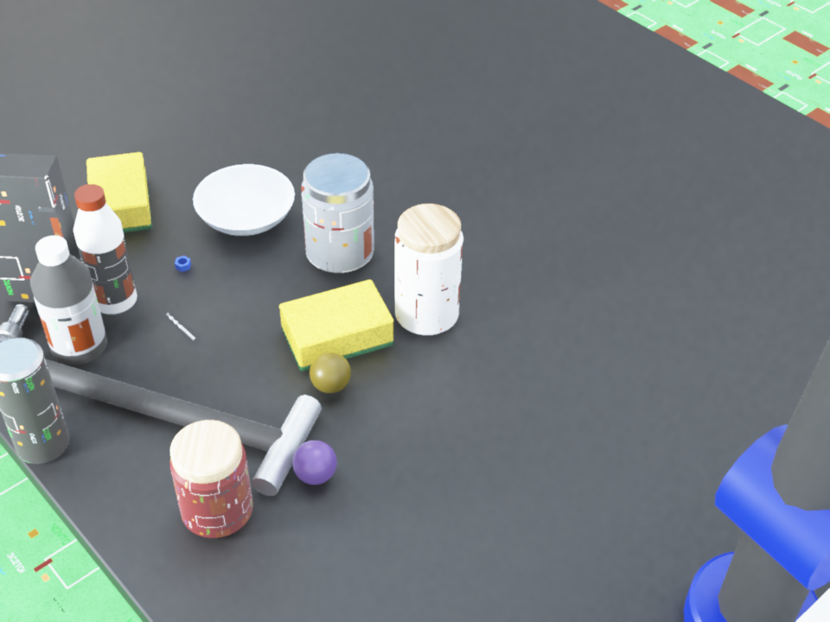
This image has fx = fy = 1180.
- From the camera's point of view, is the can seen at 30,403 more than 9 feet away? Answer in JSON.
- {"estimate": false}
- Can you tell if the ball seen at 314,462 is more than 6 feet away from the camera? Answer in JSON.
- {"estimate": false}
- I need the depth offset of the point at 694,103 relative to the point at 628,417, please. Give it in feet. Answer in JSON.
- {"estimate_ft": 1.3}
